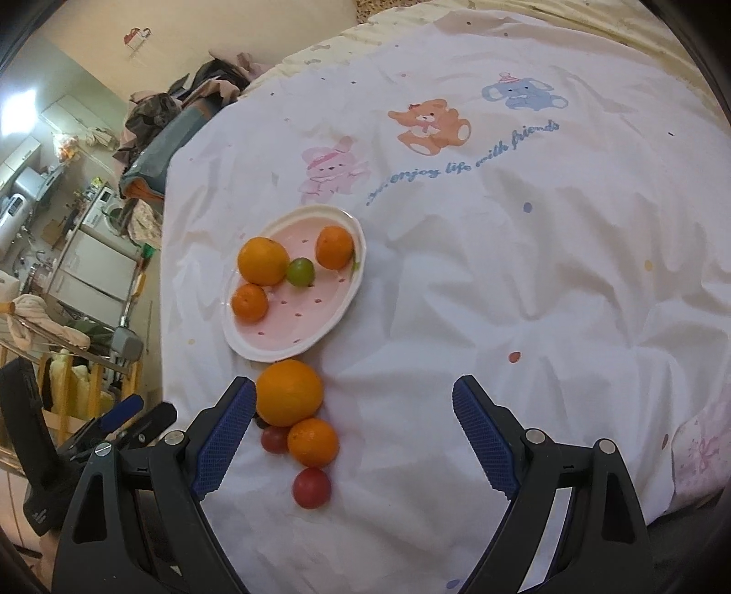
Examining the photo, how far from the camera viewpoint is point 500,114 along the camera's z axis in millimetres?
265

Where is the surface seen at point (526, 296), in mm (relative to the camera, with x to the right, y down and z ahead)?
(139, -6, 198)

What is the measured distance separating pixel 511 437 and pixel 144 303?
2.388m

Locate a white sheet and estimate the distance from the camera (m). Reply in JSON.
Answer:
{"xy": [524, 283], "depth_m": 0.201}

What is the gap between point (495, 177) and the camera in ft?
0.805

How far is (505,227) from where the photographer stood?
0.225m

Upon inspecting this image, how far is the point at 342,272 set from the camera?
0.296m

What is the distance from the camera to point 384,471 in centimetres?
17.9

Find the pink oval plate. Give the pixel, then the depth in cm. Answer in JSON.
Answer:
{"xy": [275, 354], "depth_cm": 26.3}

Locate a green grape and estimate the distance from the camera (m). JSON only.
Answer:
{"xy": [299, 272], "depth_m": 0.300}

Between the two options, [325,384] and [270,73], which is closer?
[325,384]

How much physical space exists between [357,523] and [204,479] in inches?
6.51

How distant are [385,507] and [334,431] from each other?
0.077 meters

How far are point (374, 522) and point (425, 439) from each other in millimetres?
76

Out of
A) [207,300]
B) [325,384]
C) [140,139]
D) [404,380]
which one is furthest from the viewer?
[140,139]

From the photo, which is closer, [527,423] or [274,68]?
[527,423]

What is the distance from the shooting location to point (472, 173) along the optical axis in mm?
266

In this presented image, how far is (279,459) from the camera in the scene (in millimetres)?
229

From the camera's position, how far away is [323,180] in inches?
14.76

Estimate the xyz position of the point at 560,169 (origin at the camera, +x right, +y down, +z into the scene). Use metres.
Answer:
(0.201, -0.132, 0.197)

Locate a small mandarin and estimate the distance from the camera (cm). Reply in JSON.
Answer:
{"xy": [313, 441], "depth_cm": 20.2}
